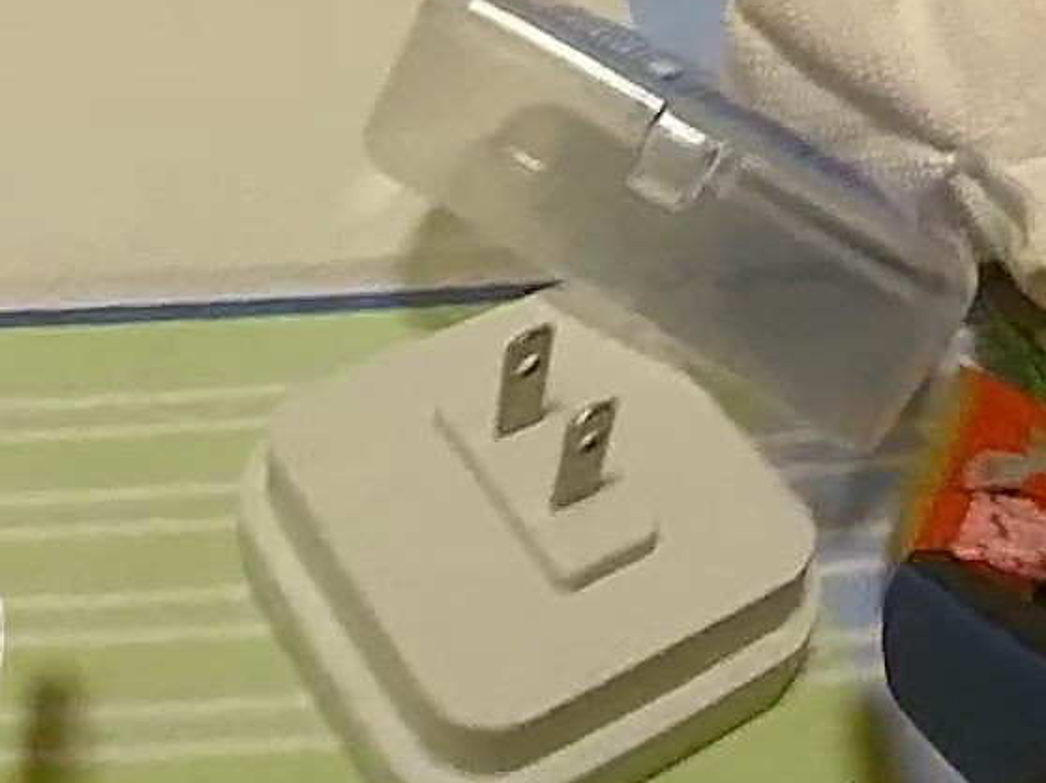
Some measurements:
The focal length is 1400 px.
Question: how wide would u say the white plug adapter near (527, 559) is
Give it in mm. Roughly is fine.
Answer: 63

Question: So how far away from us is the white plug adapter near (527, 559) in this picture in mm? Roughly is fine.
Answer: 162

